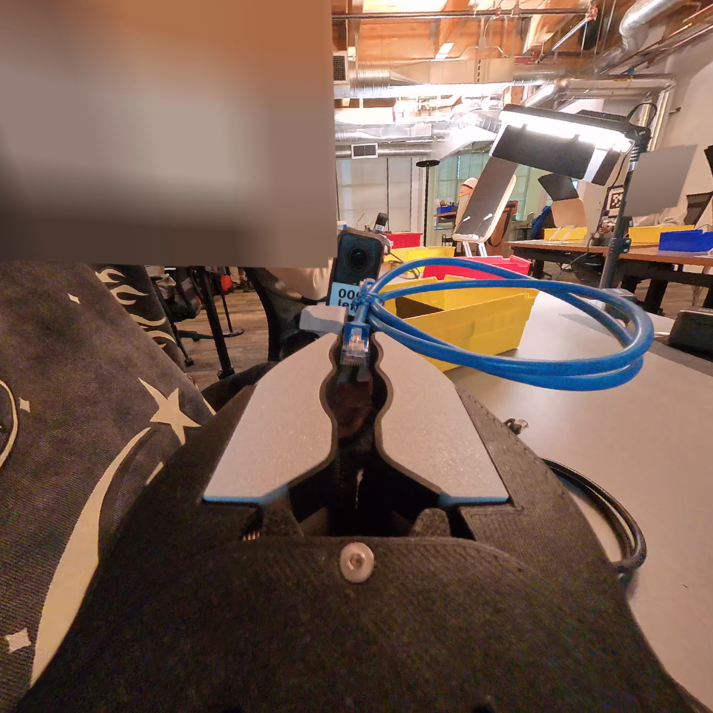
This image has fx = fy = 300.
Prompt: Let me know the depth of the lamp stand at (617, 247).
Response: ~74 cm

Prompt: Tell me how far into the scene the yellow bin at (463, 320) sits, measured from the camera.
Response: ~42 cm

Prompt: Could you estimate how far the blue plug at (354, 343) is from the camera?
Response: ~13 cm

